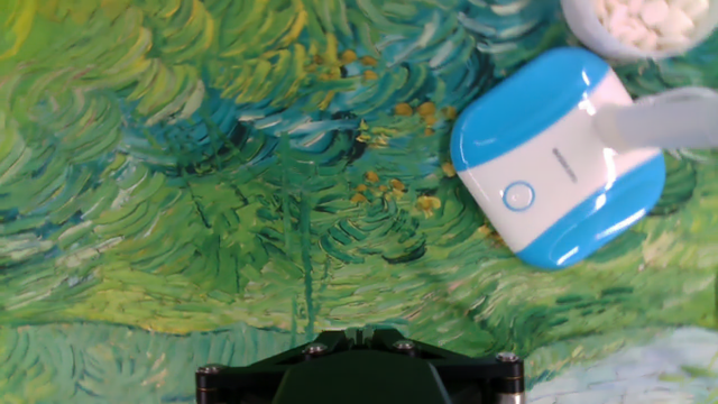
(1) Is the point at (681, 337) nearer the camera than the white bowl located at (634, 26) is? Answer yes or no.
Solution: No
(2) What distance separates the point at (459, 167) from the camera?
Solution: About 44.6 centimeters
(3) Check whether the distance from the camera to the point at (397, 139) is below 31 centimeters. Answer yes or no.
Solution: No
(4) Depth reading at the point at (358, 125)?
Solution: About 44.9 centimeters
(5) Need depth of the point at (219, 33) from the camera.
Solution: About 43.4 centimeters
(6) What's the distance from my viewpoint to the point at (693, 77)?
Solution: About 46.1 centimeters
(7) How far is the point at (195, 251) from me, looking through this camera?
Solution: About 45.5 centimeters
